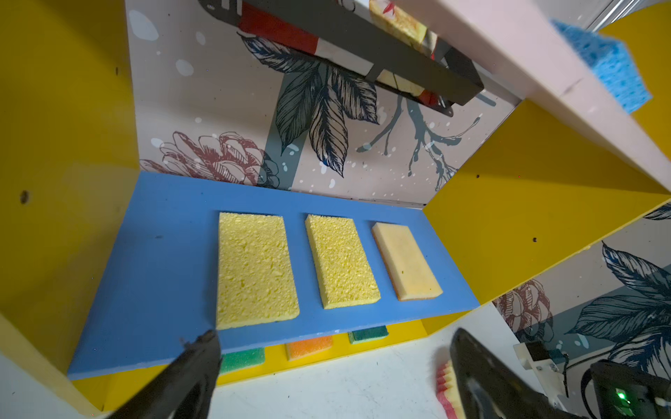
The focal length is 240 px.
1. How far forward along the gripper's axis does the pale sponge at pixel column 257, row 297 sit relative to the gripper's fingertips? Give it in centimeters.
10.8cm
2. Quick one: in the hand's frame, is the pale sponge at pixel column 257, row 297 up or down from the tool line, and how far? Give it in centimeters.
Down 9.3cm
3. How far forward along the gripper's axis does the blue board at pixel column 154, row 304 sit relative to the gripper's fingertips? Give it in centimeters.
8.7cm
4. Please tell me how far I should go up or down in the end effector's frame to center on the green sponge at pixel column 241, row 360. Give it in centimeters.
Down 21.3cm
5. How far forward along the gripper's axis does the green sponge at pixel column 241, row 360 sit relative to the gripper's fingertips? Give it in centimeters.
12.6cm
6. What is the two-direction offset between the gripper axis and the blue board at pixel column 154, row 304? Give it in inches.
Left 6.1in, down 3.0in
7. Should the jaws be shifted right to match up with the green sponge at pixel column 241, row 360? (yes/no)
No
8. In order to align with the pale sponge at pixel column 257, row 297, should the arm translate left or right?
Left
